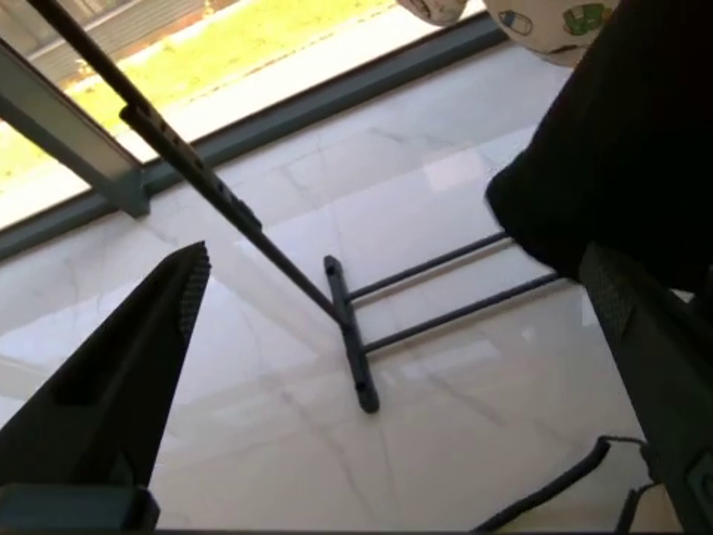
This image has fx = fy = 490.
1. Depth reading at the surface at (531, 394)? Use feet.
Approximately 3 ft.
2. What's the depth of the surface at (349, 240) in this frame? Use feet.
Approximately 4 ft.
3. Checking: how far is the surface at (343, 217) from my camera right now? Use feet.
Approximately 4 ft.
4. How much distance lies between the surface at (88, 293) and the surface at (531, 394), point to point? Use feet.
Approximately 4 ft.
5. From this vantage point, how far off is the surface at (82, 278)? Use feet.
Approximately 5 ft.
6. From this vantage point, how far off is the surface at (28, 361)? Use feet.
Approximately 5 ft.
7. How far away does the surface at (88, 293) sit from the point where this was shot? Use feet.
Approximately 5 ft.
8. Range to the surface at (25, 354)? Use feet.
Approximately 5 ft.
